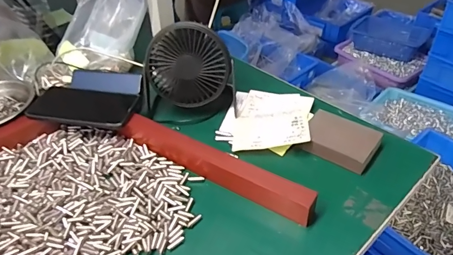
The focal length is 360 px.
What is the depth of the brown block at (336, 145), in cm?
51.1
